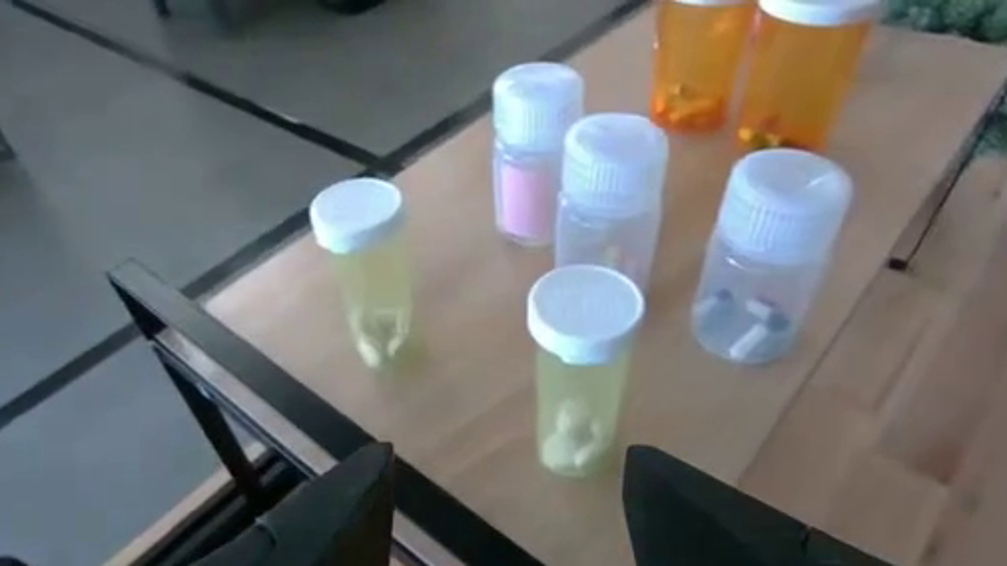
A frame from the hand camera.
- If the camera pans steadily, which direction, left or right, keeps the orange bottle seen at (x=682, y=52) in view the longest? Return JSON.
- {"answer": "right"}
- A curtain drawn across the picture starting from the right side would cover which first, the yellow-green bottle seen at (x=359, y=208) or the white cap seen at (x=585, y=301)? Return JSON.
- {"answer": "the white cap"}
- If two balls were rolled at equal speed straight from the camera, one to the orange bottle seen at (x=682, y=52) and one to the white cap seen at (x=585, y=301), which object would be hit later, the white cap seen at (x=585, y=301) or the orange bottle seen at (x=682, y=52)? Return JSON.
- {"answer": "the orange bottle"}
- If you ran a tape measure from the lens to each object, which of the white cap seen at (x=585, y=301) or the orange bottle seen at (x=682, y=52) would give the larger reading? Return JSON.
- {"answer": "the orange bottle"}
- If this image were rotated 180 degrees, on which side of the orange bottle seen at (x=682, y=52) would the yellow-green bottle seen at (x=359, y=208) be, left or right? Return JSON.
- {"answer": "right"}
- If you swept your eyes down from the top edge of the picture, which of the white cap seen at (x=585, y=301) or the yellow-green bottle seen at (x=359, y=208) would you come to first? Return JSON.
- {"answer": "the yellow-green bottle"}
